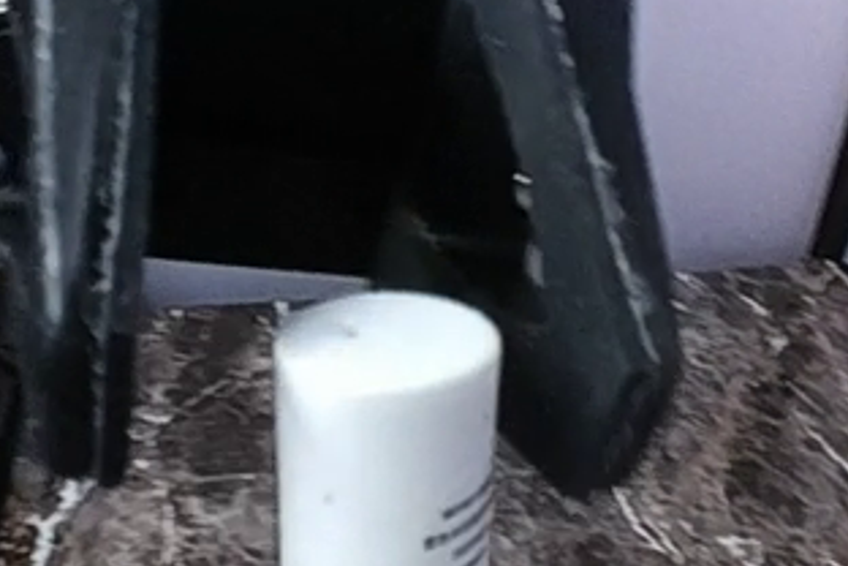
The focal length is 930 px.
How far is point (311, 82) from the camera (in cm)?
12.8
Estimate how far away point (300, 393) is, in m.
0.061
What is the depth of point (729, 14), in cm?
72.1
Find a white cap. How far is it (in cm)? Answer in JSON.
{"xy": [387, 374], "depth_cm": 6.0}
